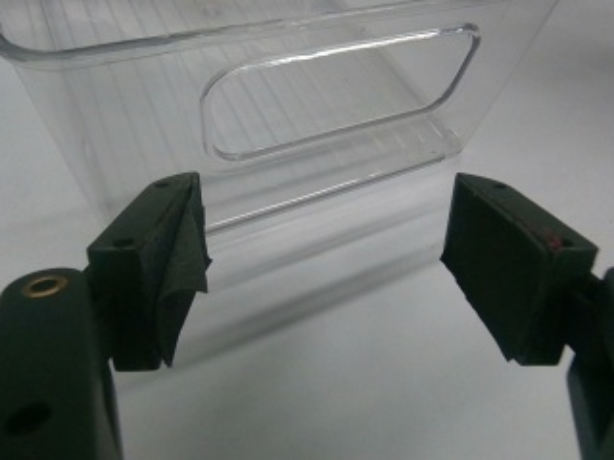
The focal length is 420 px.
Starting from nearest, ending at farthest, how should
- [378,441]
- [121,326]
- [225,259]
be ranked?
1. [121,326]
2. [378,441]
3. [225,259]

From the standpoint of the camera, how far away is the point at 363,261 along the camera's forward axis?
15.6 centimetres

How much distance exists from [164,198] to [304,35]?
4.9 centimetres

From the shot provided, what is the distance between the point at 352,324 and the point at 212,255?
0.179 ft

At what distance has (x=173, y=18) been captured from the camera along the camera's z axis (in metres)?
0.214

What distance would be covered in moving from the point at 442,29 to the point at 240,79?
10.7 centimetres

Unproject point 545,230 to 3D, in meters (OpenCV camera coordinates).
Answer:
(0.047, 0.000, 0.081)

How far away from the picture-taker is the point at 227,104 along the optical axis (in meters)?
0.187

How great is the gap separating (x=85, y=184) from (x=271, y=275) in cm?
6.6

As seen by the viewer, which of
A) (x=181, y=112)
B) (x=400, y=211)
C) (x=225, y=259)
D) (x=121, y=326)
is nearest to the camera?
(x=121, y=326)

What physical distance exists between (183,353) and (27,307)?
0.069 metres

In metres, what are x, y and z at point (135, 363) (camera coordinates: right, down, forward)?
(-0.033, 0.025, 0.079)

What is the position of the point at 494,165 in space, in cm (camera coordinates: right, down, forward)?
(8.7, -3.0, 19.3)

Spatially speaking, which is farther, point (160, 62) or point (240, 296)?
point (240, 296)

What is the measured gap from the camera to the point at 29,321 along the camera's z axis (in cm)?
6.4

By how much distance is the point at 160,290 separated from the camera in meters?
0.080

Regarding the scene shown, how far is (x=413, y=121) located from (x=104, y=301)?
0.166 m

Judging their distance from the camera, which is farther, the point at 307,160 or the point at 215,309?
the point at 307,160

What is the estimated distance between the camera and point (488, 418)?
5.24 inches

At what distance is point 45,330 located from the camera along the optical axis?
0.062 metres

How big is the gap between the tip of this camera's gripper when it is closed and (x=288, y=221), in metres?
0.054

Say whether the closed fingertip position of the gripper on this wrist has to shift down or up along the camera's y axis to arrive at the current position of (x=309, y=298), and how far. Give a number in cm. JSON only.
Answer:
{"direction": "down", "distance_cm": 2.8}

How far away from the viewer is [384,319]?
0.146 meters

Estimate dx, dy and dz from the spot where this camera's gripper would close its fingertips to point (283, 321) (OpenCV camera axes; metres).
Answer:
(-0.013, 0.035, 0.033)

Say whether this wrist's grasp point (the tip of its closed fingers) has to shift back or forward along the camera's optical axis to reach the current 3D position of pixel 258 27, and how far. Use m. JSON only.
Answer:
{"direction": "back", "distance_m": 0.018}

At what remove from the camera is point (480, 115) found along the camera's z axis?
0.655ft

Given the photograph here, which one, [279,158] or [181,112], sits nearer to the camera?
[181,112]
